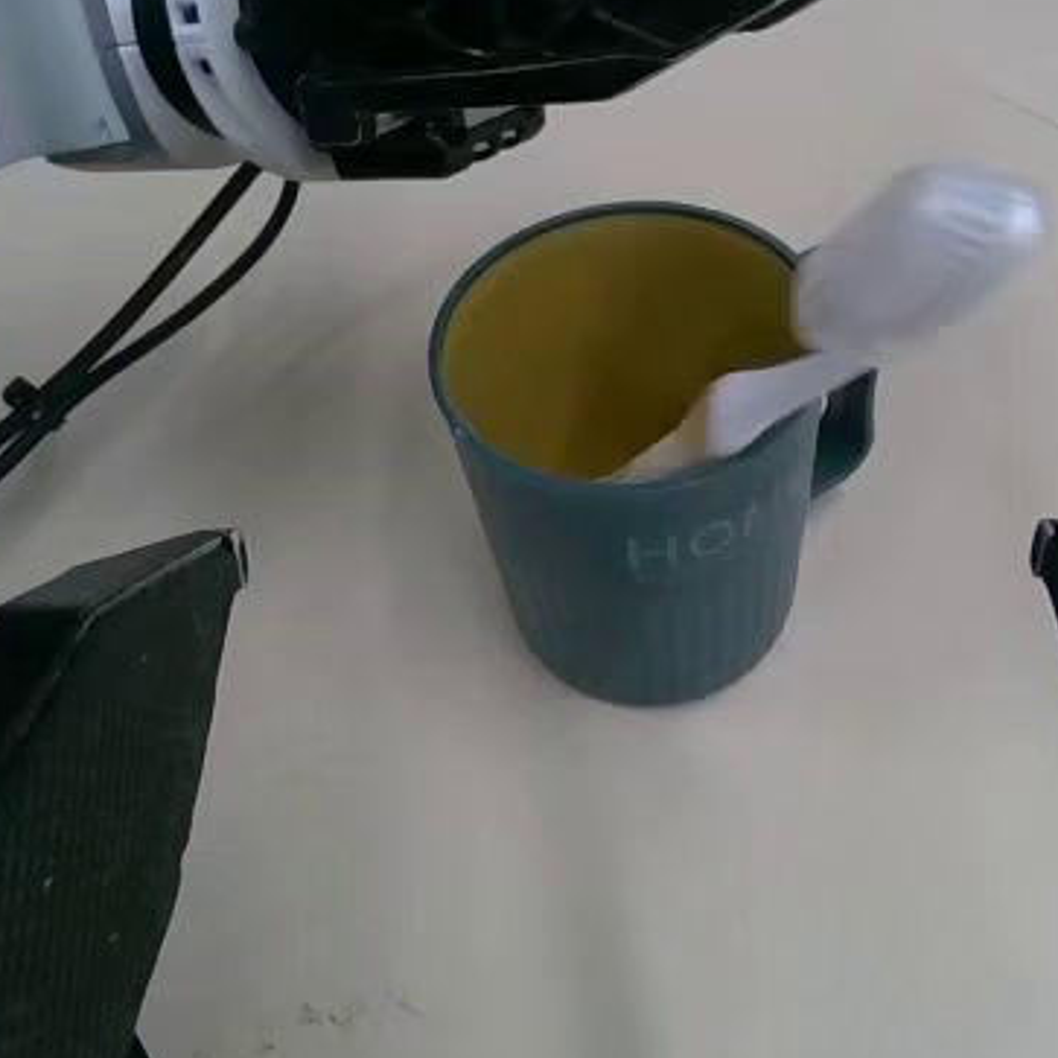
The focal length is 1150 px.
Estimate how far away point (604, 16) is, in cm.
17.4
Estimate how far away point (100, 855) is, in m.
0.07
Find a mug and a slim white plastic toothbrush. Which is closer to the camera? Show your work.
Mug: pixel (584, 336), depth ≈ 26.0 cm
Slim white plastic toothbrush: pixel (945, 234), depth ≈ 17.0 cm
Compare the depths: 17.0 < 26.0
Closer to the camera: slim white plastic toothbrush
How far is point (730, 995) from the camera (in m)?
0.23
